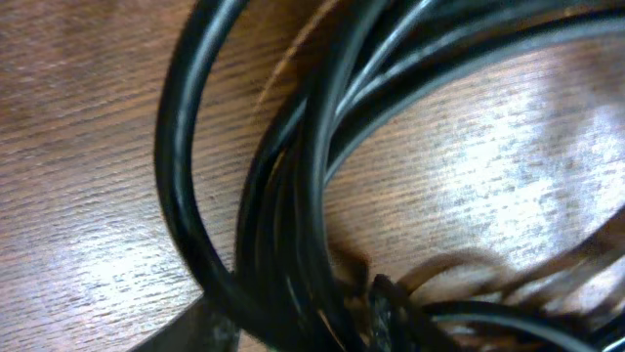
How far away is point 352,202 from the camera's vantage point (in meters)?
0.088

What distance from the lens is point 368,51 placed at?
0.215 ft

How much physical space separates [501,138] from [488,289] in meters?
0.053

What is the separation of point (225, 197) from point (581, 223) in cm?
10.6

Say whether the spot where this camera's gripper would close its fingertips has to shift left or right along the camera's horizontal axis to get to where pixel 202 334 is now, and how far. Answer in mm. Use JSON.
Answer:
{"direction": "left", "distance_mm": 20}

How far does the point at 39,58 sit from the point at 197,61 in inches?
1.52

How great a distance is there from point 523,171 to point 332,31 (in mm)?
65

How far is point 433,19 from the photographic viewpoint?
68mm

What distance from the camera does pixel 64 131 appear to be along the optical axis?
75 mm

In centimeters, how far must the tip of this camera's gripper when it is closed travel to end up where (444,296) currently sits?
4.5

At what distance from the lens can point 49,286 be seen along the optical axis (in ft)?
0.304

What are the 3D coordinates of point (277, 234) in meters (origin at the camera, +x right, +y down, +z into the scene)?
(-0.009, 0.015, 0.082)

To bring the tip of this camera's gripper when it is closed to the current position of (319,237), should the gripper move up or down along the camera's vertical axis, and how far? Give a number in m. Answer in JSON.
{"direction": "up", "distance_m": 0.020}

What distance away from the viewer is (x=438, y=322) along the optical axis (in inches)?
3.92

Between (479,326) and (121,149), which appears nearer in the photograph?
(121,149)

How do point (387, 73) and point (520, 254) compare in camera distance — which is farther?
point (520, 254)

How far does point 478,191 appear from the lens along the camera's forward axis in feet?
0.291

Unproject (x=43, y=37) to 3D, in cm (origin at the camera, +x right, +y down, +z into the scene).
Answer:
(-5.8, -3.0, 6.7)

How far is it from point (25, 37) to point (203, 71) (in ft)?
0.134

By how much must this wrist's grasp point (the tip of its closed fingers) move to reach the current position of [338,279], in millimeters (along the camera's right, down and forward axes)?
(9, -2, 3)

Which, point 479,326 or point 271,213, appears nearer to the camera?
point 271,213

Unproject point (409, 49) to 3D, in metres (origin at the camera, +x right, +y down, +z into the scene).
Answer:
(0.021, -0.028, 0.069)

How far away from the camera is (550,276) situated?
0.338 feet

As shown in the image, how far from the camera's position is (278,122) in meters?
0.074

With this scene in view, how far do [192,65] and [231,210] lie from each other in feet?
0.131
